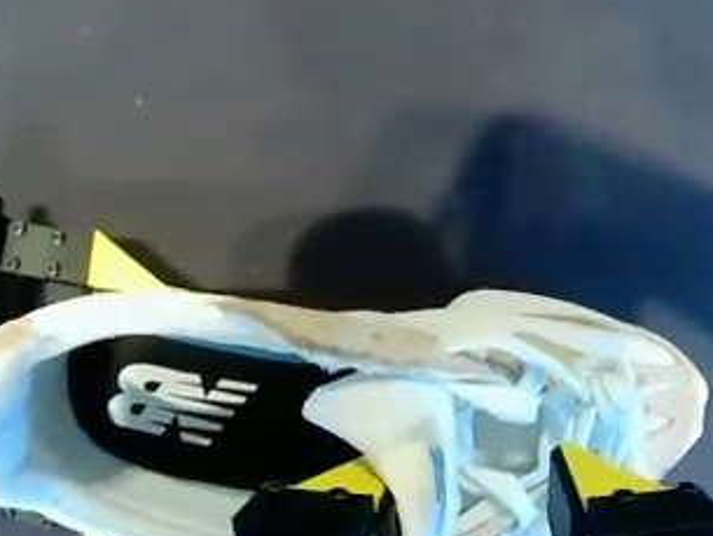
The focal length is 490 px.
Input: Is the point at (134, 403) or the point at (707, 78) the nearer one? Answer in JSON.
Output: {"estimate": "point at (134, 403)"}
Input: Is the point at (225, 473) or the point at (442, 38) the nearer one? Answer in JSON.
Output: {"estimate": "point at (225, 473)"}
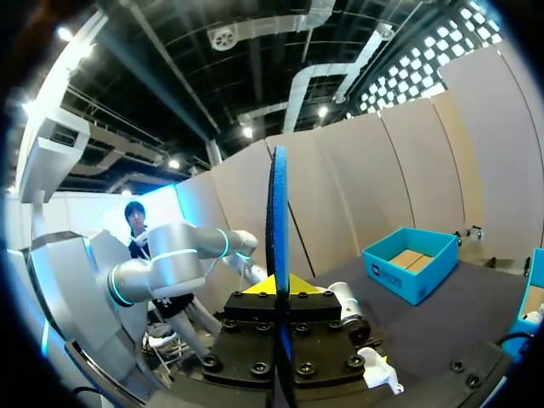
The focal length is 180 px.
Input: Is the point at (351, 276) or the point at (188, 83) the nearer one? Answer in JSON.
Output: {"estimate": "point at (351, 276)"}
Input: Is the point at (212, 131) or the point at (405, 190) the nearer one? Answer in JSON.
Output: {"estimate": "point at (405, 190)"}
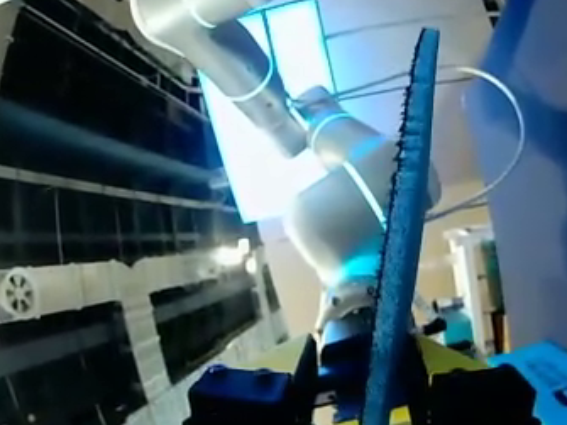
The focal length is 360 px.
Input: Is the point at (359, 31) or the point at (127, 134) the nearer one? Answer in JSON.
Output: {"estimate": "point at (359, 31)"}
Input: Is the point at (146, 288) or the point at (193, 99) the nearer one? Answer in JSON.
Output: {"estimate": "point at (146, 288)"}
